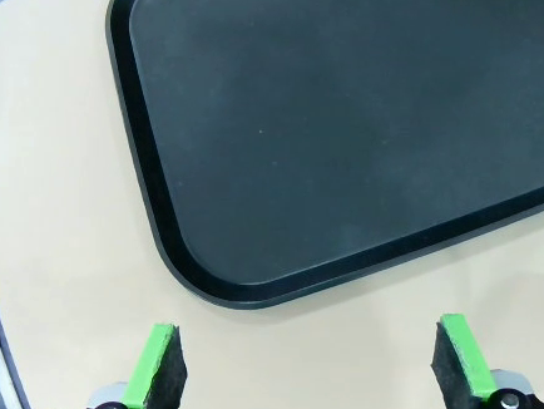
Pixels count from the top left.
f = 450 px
### I want to know how far the point at (481, 242) is from the camera.
[a] 27 cm
[b] 18 cm
[a]

### Depth reading at the point at (47, 33)?
[a] 44 cm
[b] 31 cm
[c] 63 cm
[b]

### Let me know the depth of the point at (107, 42).
[a] 29 cm
[b] 15 cm
[c] 7 cm
[d] 57 cm
[a]

### The point at (303, 228) is how far from the camera?
[a] 14 cm
[b] 20 cm
[c] 28 cm
[c]

### What depth does the camera see the point at (157, 55) at?
[a] 15 cm
[b] 30 cm
[c] 8 cm
[b]

### What's the depth to the point at (401, 156)?
[a] 14 cm
[b] 4 cm
[c] 7 cm
[d] 27 cm
[d]

